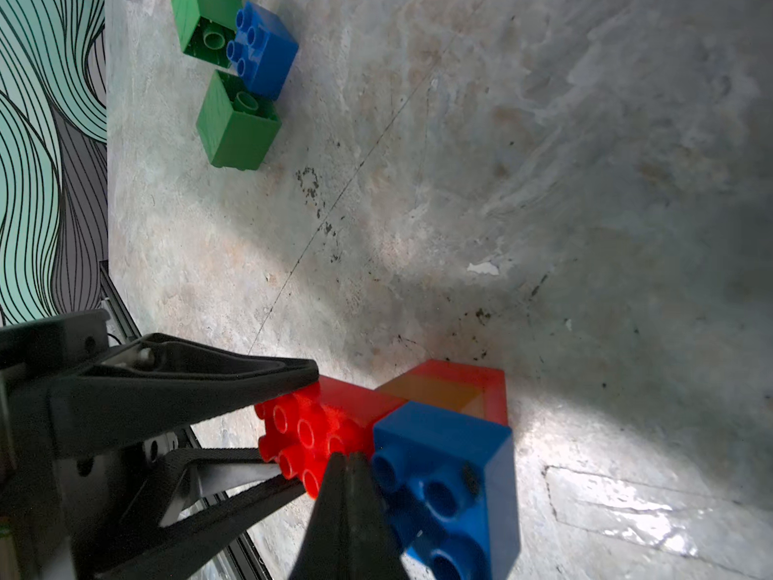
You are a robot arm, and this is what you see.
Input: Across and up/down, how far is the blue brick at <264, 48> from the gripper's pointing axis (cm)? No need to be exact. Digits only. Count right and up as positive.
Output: (-4, 11)
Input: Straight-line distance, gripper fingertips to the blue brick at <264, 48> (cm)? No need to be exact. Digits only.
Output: 19
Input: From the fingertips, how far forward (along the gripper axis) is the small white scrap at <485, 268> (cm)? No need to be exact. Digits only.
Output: 5
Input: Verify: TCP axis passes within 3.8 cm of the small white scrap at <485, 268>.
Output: No
